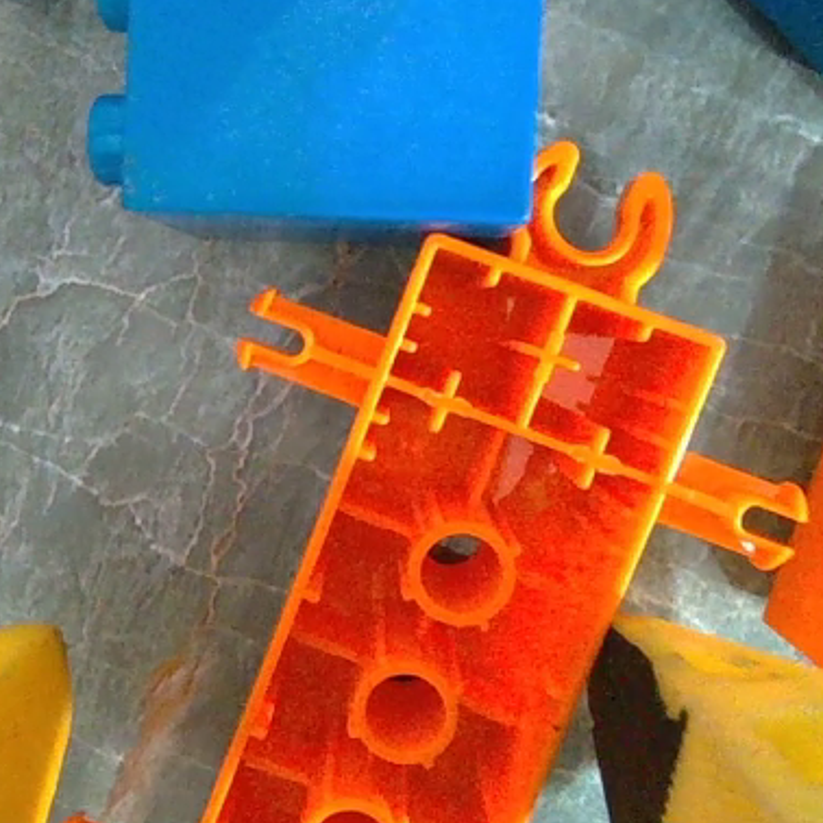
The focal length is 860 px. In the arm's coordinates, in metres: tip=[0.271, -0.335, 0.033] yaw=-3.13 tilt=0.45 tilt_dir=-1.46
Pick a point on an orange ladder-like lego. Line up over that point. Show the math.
Orange ladder-like lego: pixel (469, 564)
Where the gripper would land: (316, 665)
Gap right in the image ≈ 0.017 m
Gap up in the image ≈ 0.011 m
Image right, in the arm's axes = (cos(yaw), sin(yaw)) = (cos(-3.13), sin(-3.13)) = (-1.000, -0.012)
Image up, in the arm's axes = (-sin(yaw), cos(yaw)) = (0.012, -1.000)
Move = gap right * image right + gap up * image up = 0.017 * (-1.000, -0.012) + 0.011 * (0.012, -1.000) = (-0.017, -0.011) m
Goal = tip + move = (0.271, -0.335) + (-0.017, -0.011) = (0.254, -0.346) m
Length of the move = sqrt((-0.017)^2 + (-0.011)^2) = 0.02025 m
Already lined up (within 0.02 m)? 0.02025 >= 0.02, so no
